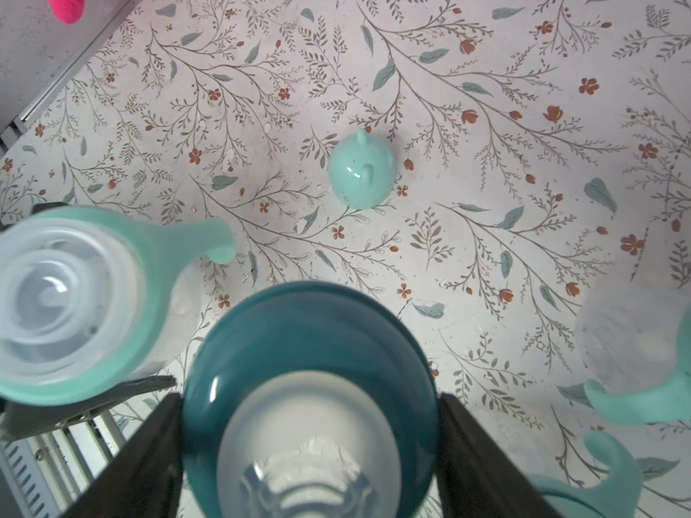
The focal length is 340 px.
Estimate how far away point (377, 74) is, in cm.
37.8
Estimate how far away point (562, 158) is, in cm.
31.8
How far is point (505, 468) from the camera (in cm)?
6.9
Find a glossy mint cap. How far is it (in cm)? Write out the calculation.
Pixel: (363, 162)
Edges: (335, 148), (389, 194)
Size in the image = √((389 - 335)² + (194 - 148)²) = 71 px
Real size ≈ 6.5 cm
Distance = focal length × real size / size in the image = 340 × 6.5 / 71 = 31.1 cm
